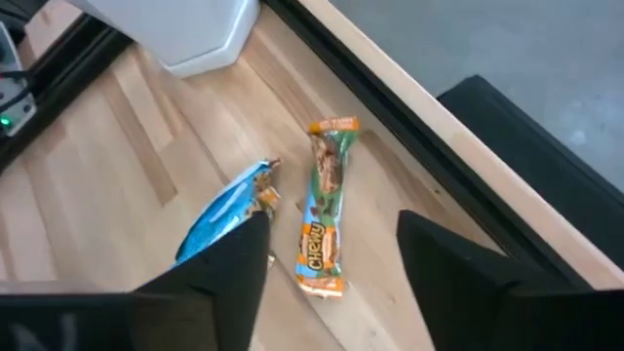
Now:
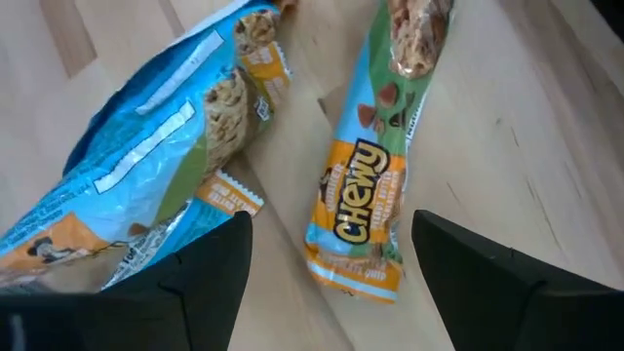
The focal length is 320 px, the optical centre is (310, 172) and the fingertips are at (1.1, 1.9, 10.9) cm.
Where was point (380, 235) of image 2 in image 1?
[328, 264]
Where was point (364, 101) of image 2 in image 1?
[312, 205]
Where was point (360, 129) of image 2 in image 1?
[312, 217]
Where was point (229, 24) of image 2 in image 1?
[250, 178]
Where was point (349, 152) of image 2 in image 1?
[309, 228]
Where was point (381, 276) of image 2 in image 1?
[333, 284]
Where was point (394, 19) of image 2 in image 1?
[319, 170]
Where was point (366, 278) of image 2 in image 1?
[327, 287]
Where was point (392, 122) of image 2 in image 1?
[324, 213]
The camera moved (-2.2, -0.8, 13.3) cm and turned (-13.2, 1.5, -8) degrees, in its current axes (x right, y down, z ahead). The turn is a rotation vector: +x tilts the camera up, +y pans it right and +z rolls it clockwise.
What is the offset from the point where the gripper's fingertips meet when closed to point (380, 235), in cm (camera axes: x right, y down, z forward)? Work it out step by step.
Same point in image 1: (328, 264)
Lens distortion: small
Without the rotation = (328, 264) rotated by (13.2, -1.5, 8) degrees = (312, 189)
Disparity in x = 312 - 380 = -68 px
Pixels from centre = 312 - 310 = 2 px
Depth = (focal length · move right - pixels from centre · move ahead) / disparity = (320 · (-2.2) - 2 · 13.3) / (-68) = (-704 - 26.6) / (-68) = -730.6 / (-68) = 10.7 cm
Right of the camera = (x - centre x) · depth / focal length = (380 - 310) · 10.7 / 320 = 2.3 cm
Down from the camera = (y - centre y) · depth / focal length = (235 - 172) · 10.7 / 320 = 2.1 cm
From the fingertips = (right, down, depth) - fingertips = (2.3, 2.1, 10.7) - (1.1, 1.9, 10.9) = (1.2, 0.2, -0.2) cm
Between the fingers? yes
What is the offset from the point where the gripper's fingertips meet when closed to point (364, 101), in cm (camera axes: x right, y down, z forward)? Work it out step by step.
Same point in image 1: (312, 205)
Lens distortion: small
Without the rotation = (312, 205) rotated by (13.2, -1.5, 8) degrees = (304, 131)
Disparity in x = 304 - 364 = -60 px
Pixels from centre = 304 - 310 = -6 px
Depth = (focal length · move right - pixels from centre · move ahead) / disparity = (320 · (-2.2) - (-6) · 13.3) / (-60) = (-704 - (-79.8)) / (-60) = -624.2 / (-60) = 10.4 cm
Right of the camera = (x - centre x) · depth / focal length = (364 - 310) · 10.4 / 320 = 1.8 cm
Down from the camera = (y - centre y) · depth / focal length = (101 - 172) · 10.4 / 320 = -2.3 cm
From the fingertips = (right, down, depth) - fingertips = (1.8, -2.3, 10.4) - (1.1, 1.9, 10.9) = (0.7, -4.2, -0.5) cm
Between the fingers? no
